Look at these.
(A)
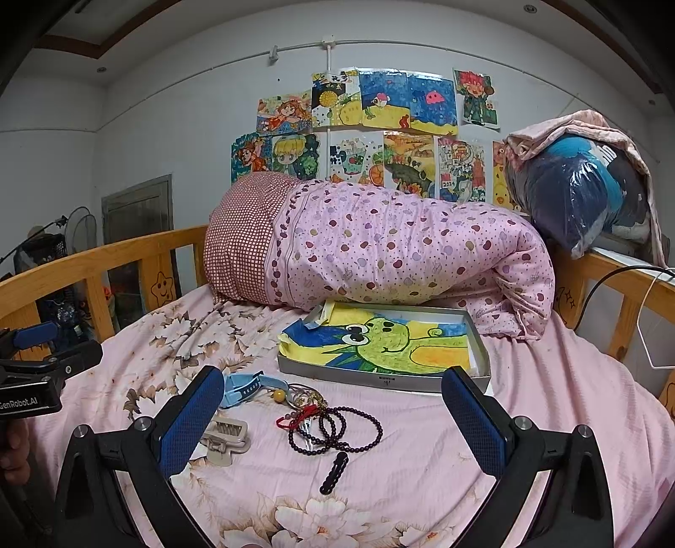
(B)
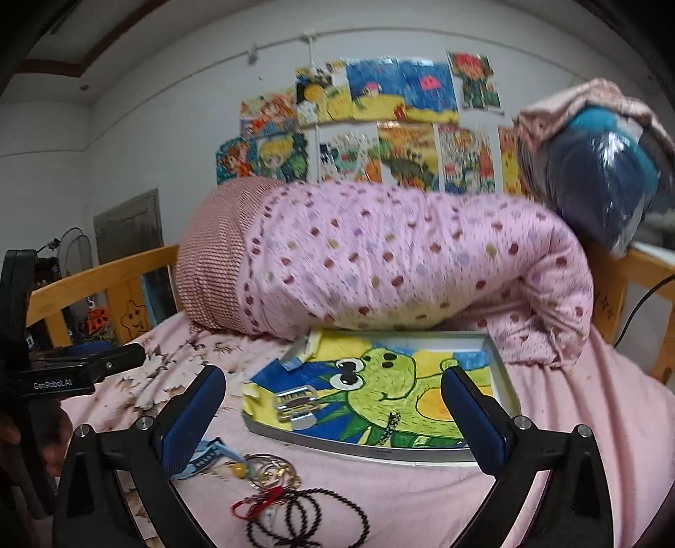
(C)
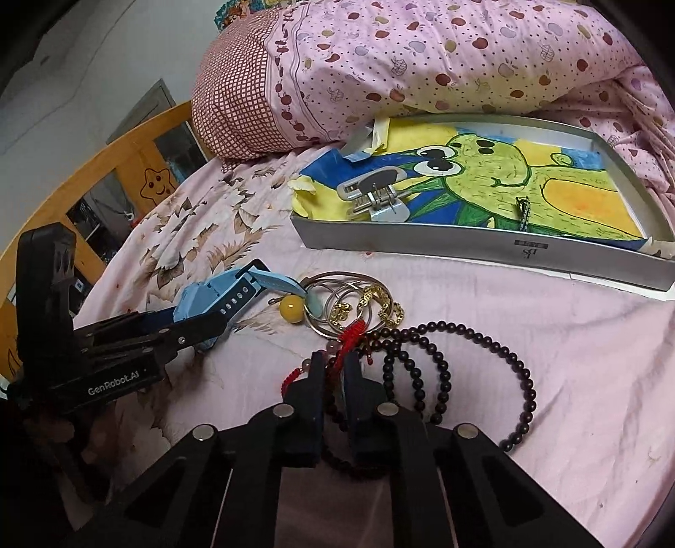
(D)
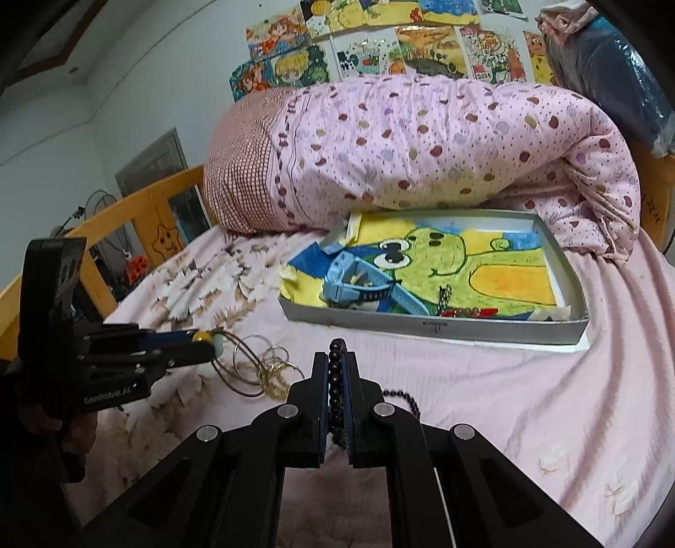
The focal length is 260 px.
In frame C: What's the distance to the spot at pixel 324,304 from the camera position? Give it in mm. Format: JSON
{"result_mm": 176}
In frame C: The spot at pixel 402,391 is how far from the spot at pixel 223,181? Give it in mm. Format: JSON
{"result_mm": 447}
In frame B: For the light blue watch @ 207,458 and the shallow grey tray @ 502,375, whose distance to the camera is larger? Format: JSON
{"result": "shallow grey tray"}
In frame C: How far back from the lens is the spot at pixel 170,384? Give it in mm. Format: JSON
{"result_mm": 167}
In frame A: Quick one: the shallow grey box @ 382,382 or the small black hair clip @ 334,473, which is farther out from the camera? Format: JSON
{"result": "shallow grey box"}
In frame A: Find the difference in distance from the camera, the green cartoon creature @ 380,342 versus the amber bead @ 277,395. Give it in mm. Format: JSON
{"result_mm": 163}
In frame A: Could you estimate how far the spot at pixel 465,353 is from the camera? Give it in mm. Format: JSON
{"result_mm": 440}
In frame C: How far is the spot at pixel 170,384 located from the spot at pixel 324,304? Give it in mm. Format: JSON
{"result_mm": 139}
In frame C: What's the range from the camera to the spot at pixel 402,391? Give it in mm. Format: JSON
{"result_mm": 123}
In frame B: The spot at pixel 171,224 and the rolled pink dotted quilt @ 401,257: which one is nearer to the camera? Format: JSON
{"result": "rolled pink dotted quilt @ 401,257"}
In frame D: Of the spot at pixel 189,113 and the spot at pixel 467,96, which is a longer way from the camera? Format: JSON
{"result": "spot at pixel 189,113"}
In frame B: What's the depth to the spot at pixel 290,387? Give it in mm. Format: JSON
{"result_mm": 392}
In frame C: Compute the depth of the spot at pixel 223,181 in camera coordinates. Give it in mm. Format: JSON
{"result_mm": 408}
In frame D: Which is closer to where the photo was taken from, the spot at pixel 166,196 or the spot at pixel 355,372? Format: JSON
{"result": "spot at pixel 355,372"}
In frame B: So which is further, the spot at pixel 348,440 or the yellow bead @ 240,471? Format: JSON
{"result": "spot at pixel 348,440"}
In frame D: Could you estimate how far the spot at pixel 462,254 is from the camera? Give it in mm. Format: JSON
{"result_mm": 336}
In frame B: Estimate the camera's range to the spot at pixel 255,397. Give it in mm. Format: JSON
{"result_mm": 321}
